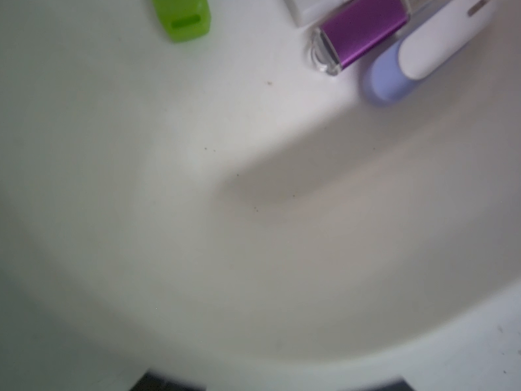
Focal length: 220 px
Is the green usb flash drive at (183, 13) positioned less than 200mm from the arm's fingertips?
Yes.

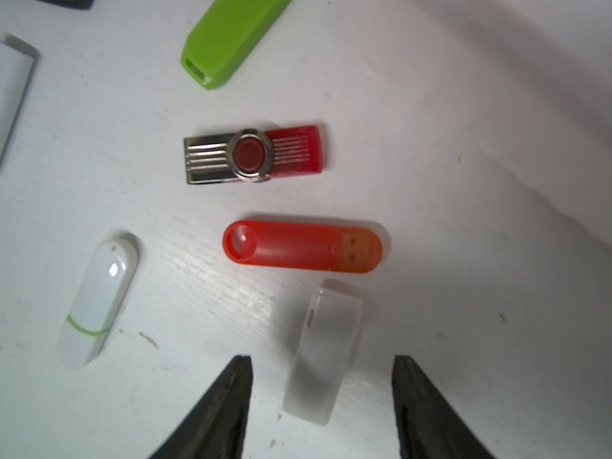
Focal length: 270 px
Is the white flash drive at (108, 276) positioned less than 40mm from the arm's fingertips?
No.

